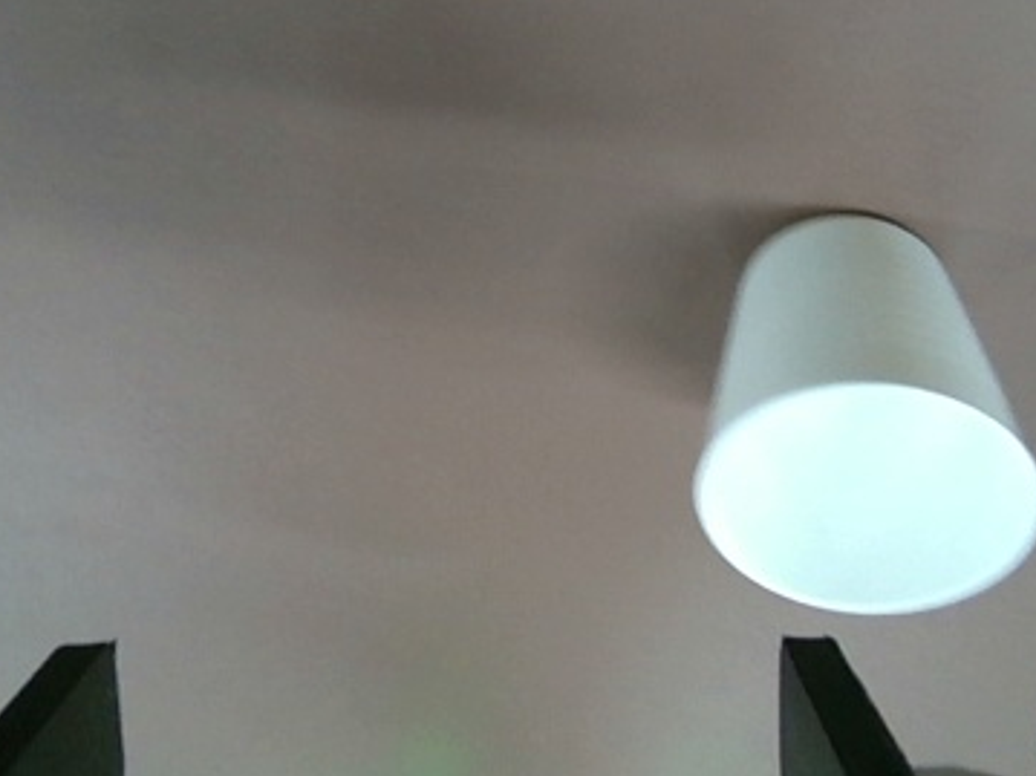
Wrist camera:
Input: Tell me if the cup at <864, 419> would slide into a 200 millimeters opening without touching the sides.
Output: Yes.
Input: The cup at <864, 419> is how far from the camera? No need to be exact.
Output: 241 millimeters.
